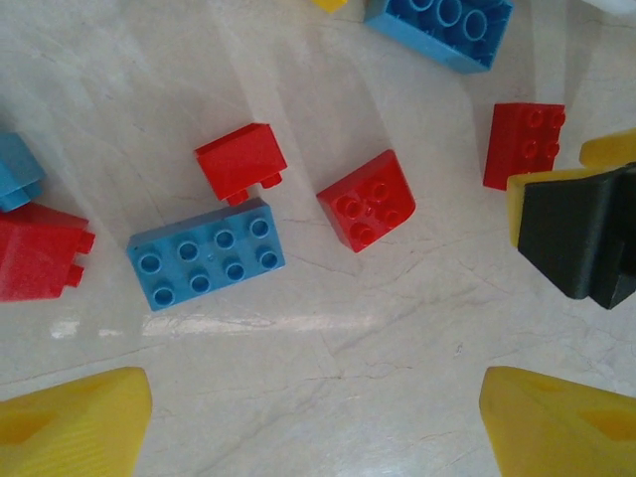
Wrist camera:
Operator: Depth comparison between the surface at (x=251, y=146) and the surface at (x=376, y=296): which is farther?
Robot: The surface at (x=376, y=296)
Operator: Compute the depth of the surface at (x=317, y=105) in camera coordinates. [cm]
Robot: Roughly 18.9cm
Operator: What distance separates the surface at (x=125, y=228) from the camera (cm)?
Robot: Roughly 17.6cm
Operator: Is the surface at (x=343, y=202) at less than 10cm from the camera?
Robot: No
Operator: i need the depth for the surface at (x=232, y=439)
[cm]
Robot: Roughly 22.7cm
